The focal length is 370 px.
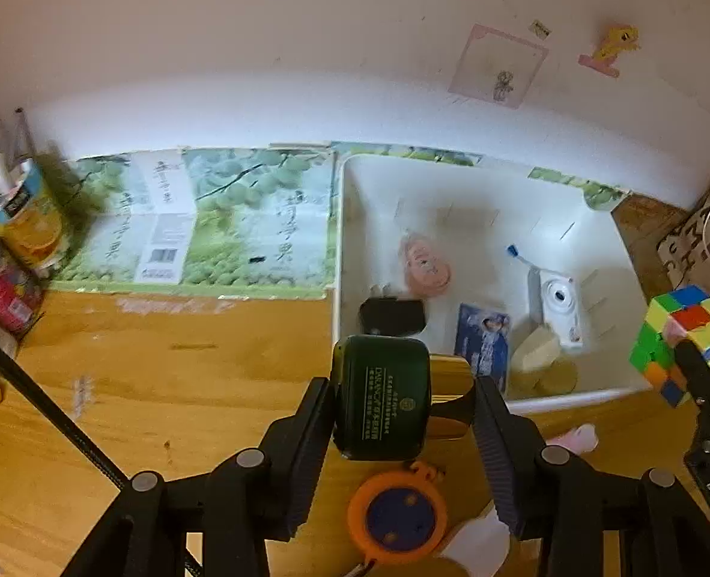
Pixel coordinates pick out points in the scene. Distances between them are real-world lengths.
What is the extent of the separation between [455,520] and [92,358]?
0.38 meters

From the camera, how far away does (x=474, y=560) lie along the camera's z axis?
225 mm

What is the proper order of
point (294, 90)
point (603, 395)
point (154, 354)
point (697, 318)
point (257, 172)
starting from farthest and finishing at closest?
1. point (257, 172)
2. point (154, 354)
3. point (294, 90)
4. point (603, 395)
5. point (697, 318)

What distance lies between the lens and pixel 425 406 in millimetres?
96

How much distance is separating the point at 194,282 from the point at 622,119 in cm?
47.5

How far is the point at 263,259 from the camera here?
14.77 inches

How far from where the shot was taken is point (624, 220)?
0.42m

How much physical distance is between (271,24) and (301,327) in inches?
10.45

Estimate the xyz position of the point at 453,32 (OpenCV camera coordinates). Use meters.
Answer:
(0.071, -0.201, 0.230)

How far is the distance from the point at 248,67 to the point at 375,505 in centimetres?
35.4

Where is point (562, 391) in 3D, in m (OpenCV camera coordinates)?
(0.205, 0.104, 0.316)

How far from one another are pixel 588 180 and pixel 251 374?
0.41 metres

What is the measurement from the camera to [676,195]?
0.36m

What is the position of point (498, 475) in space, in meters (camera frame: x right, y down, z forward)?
(0.033, 0.044, 0.074)

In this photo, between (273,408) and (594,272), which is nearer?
(273,408)

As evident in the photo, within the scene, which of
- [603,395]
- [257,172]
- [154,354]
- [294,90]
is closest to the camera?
[603,395]

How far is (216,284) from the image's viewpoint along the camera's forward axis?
357mm

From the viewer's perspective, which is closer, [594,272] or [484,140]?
[484,140]

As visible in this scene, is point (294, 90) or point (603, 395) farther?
point (294, 90)

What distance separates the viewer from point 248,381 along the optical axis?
31.2cm

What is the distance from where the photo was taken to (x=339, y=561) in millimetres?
241

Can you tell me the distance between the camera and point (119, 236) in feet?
1.23

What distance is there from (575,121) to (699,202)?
30.7cm
